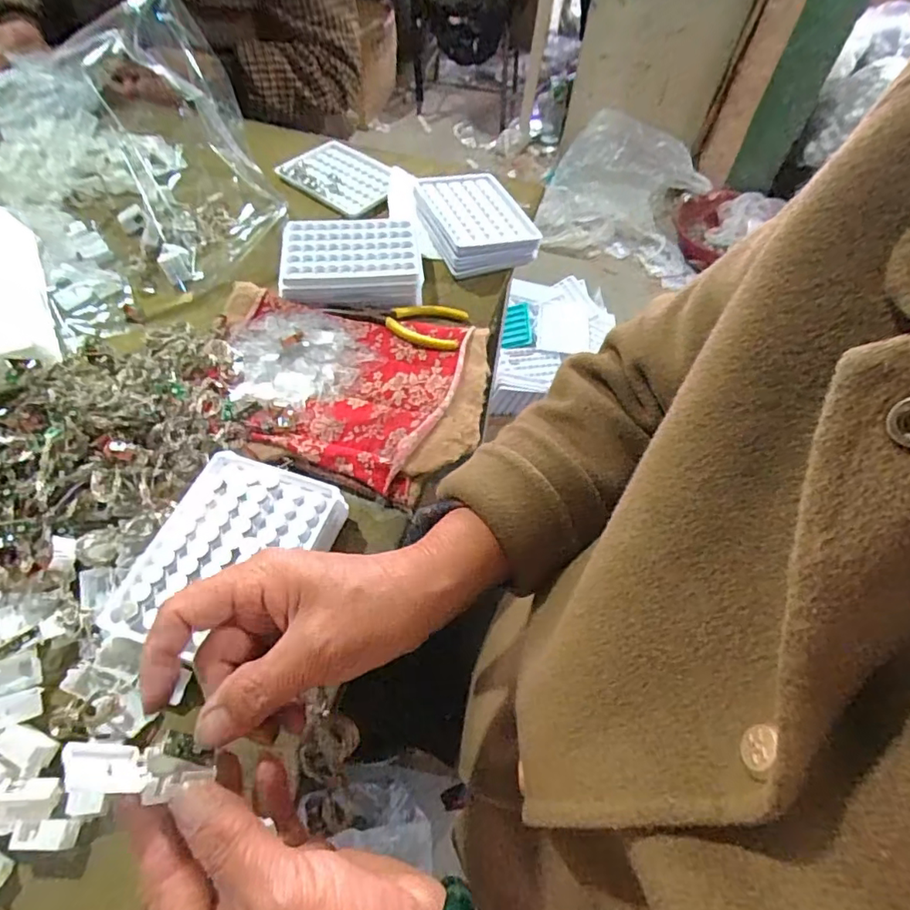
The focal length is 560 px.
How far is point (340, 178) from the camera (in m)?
0.62
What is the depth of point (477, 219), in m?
0.56
